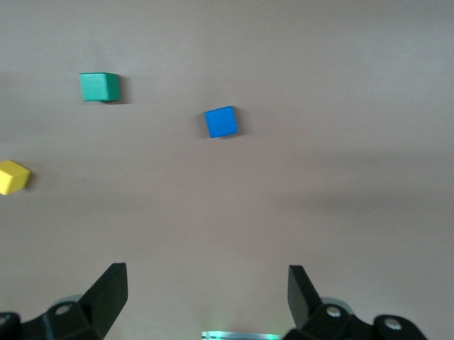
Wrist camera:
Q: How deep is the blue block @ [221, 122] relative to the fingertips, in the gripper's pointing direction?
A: 35.3 centimeters
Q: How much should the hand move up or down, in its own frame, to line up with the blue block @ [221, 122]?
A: up: 10.9 centimeters
